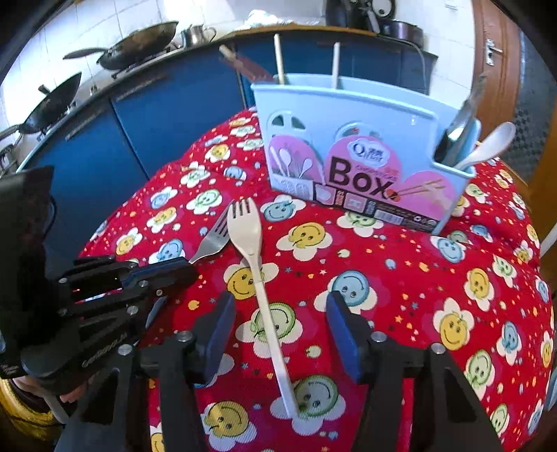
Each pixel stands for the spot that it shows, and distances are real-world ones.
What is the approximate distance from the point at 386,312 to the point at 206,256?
14.7 cm

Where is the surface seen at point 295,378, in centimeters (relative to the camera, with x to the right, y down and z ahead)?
(0.9, 8.1, 10.8)

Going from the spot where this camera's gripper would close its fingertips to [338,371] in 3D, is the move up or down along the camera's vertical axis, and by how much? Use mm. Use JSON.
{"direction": "down", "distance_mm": 40}

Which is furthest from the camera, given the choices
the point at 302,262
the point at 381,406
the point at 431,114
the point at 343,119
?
the point at 302,262

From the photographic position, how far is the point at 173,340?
0.071 m

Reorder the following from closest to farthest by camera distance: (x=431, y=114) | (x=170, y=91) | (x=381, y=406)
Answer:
(x=381, y=406) → (x=431, y=114) → (x=170, y=91)

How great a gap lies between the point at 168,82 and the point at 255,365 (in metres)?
0.658

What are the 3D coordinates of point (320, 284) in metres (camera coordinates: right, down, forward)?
(0.029, 0.030, 0.144)

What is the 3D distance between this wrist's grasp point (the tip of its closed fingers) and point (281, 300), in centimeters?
1.4

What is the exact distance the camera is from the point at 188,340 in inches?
2.89

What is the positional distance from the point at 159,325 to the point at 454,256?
9.82 inches

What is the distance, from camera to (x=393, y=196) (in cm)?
15.4

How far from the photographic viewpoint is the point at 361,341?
2.91 inches

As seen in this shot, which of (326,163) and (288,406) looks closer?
(288,406)

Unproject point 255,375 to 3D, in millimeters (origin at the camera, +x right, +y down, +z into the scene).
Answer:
(-14, 82, 111)

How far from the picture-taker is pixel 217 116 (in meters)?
0.557

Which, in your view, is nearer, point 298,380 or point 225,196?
point 298,380

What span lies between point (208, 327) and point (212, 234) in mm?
103

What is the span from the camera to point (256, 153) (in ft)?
0.895

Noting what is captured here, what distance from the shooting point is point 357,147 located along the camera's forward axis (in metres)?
0.137

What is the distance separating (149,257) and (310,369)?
6.92 inches

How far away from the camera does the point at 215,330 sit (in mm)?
85

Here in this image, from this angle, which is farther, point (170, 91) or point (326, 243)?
point (170, 91)

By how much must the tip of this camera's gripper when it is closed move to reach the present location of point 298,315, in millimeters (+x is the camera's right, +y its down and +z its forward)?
(12, 12, 5)

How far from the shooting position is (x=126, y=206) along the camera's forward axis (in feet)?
0.795

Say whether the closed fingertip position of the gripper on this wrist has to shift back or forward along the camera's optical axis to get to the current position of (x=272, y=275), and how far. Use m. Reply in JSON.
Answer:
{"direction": "forward", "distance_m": 0.026}

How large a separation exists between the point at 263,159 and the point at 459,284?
26.1cm
